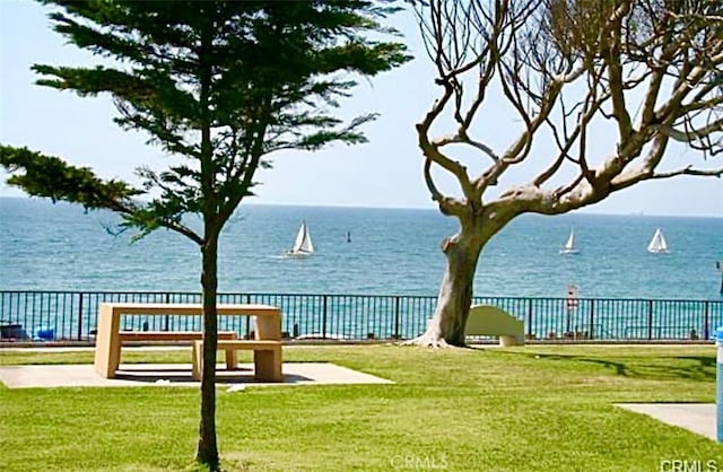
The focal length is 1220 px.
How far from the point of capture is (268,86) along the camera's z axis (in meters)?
7.89

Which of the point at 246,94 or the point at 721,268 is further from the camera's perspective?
the point at 721,268

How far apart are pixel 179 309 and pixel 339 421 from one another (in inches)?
169

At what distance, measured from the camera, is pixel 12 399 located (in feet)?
37.3

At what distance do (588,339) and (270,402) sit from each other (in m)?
13.1

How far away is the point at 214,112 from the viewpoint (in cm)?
761

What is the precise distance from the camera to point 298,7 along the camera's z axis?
7.66 meters

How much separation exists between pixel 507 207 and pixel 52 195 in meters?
12.5

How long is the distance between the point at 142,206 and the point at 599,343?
14.4m

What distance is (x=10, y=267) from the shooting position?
63.7 m

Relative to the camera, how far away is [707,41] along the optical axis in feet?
53.7

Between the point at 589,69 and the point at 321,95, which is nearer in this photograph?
the point at 321,95

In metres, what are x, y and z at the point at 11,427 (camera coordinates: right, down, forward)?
(-2.78, 1.52, 9.72)

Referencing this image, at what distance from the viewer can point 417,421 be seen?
416 inches

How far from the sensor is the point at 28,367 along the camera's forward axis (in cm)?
1438

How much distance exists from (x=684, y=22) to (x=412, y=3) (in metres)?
3.41

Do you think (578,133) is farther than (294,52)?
Yes

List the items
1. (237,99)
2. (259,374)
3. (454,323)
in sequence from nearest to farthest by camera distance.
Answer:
(237,99), (259,374), (454,323)

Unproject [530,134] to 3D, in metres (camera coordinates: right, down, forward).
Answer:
(2.67, -1.60, 19.31)

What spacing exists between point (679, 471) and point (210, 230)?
12.4 feet

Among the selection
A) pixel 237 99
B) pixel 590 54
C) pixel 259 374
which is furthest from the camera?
pixel 590 54

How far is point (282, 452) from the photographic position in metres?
9.02

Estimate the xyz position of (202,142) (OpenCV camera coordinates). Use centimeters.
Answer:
(-103, -60, 793)
